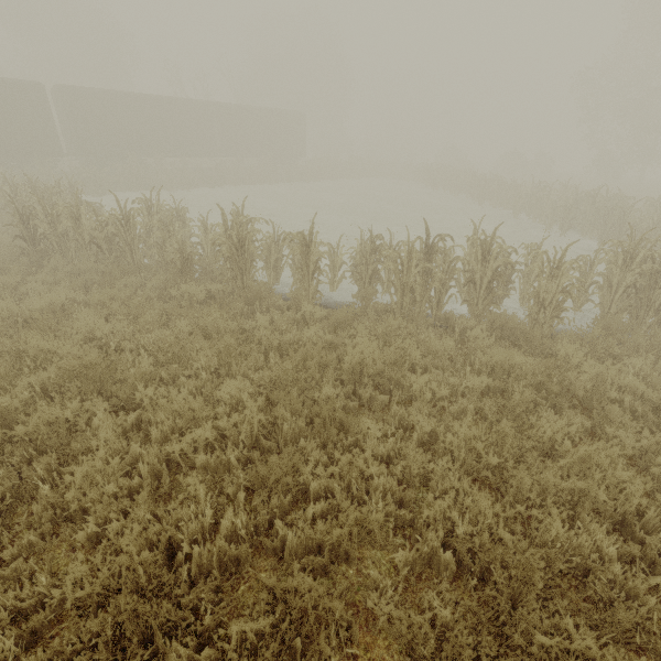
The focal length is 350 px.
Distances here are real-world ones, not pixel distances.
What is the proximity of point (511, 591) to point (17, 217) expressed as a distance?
11.1 meters

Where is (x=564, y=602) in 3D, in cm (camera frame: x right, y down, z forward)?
(177, 204, 268)

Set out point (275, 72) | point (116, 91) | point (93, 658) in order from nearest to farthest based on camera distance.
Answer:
point (93, 658), point (116, 91), point (275, 72)

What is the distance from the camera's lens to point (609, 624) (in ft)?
8.19

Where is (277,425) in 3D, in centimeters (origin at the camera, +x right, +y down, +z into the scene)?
(-62, 112, 420)

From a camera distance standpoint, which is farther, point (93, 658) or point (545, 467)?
point (545, 467)

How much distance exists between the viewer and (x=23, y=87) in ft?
62.5

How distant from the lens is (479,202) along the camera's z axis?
21938 mm

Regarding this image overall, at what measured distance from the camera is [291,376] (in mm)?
4775

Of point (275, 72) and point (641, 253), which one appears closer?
point (641, 253)

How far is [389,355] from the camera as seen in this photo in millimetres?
5022

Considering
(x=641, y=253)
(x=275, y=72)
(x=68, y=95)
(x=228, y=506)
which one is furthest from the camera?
(x=275, y=72)

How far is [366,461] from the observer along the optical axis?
142 inches

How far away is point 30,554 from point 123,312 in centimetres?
388

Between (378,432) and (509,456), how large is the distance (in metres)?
1.42

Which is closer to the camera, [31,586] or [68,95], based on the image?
[31,586]

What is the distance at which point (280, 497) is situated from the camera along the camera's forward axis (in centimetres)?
330

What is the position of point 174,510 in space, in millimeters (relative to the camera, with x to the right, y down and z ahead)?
(-1321, 1528, 3066)

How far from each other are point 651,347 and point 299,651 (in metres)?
6.94

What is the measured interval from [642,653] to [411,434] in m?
2.33

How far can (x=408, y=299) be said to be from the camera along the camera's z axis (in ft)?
21.9
